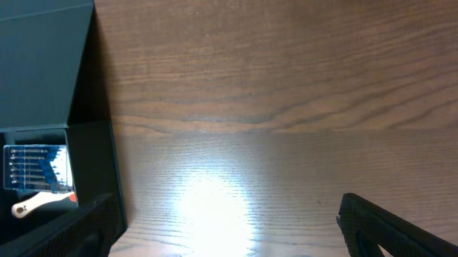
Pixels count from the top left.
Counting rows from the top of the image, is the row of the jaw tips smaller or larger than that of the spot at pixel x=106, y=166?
larger
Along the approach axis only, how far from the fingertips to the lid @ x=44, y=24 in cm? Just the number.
29.0
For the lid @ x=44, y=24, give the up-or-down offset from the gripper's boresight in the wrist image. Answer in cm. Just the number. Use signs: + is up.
+6.9
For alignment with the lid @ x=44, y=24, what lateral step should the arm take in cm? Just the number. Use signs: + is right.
-26.6
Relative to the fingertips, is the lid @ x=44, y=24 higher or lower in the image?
higher
